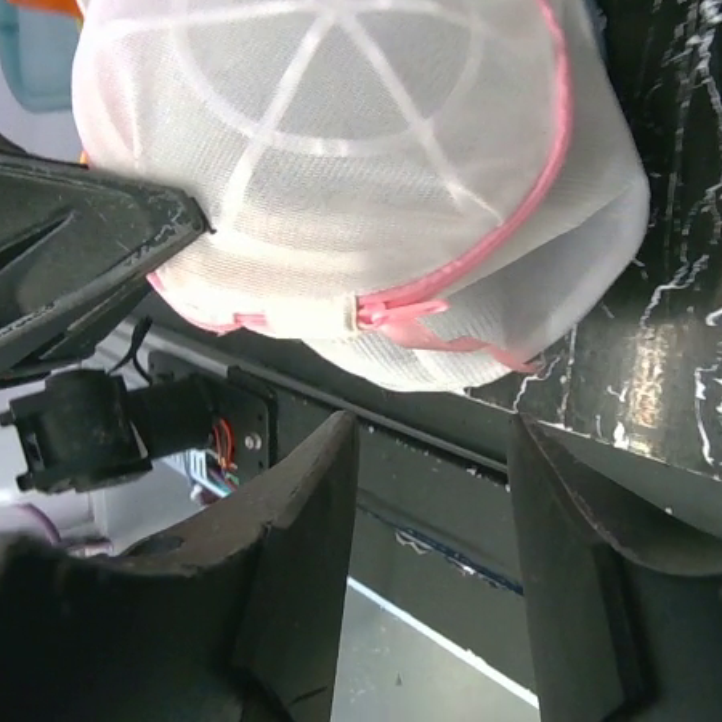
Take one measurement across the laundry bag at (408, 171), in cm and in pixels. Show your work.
Physical span ≈ 17.5 cm
Edge pixels: (114, 171), (640, 171)
Span in pixels = 640 - 114 = 526 px
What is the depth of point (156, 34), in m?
0.170
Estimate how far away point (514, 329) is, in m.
0.221
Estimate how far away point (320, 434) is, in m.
0.129
